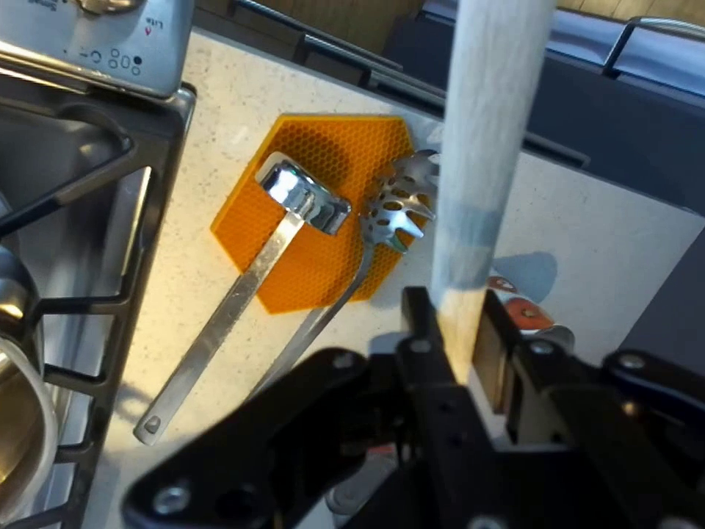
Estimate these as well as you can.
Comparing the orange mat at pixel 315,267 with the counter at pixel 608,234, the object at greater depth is the counter.
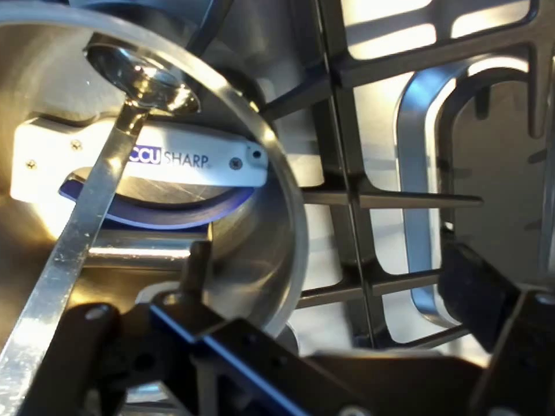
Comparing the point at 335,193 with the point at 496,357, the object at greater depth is the point at 335,193.
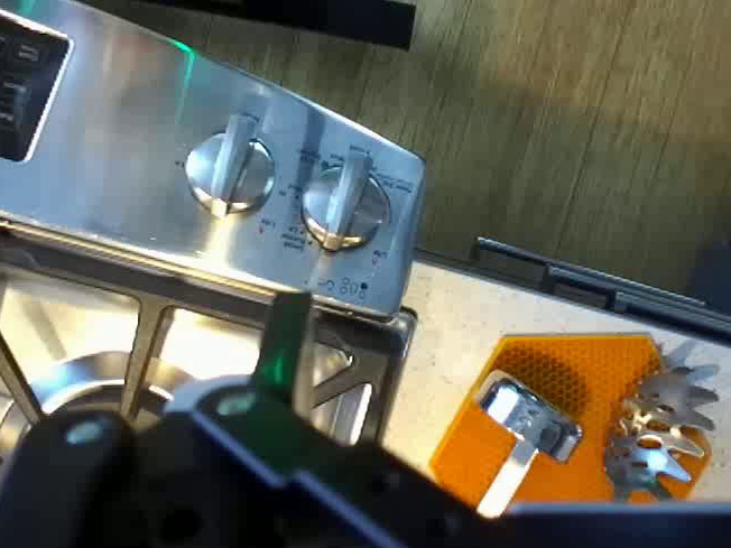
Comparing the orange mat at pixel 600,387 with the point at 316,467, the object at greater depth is the orange mat at pixel 600,387.
